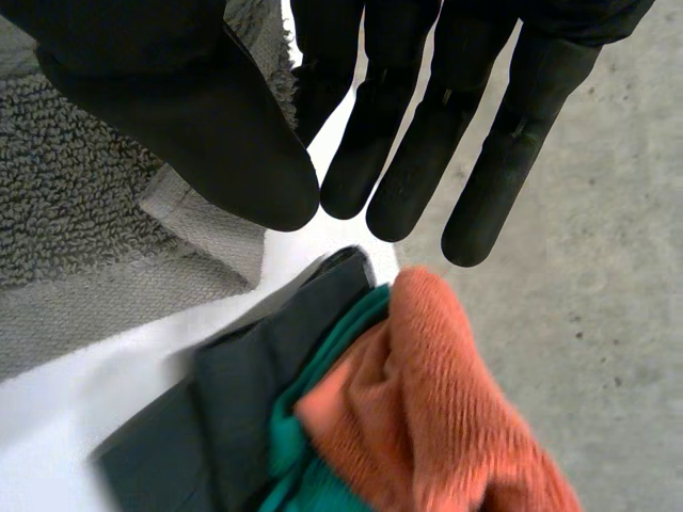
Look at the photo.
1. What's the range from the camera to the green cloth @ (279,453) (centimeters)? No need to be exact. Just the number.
17
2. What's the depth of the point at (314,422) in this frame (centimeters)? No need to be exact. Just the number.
16
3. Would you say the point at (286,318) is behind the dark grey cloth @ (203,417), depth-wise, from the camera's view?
Yes
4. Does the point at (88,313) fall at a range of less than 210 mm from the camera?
Yes
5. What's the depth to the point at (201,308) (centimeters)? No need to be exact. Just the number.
22
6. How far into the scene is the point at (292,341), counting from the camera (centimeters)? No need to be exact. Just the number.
20
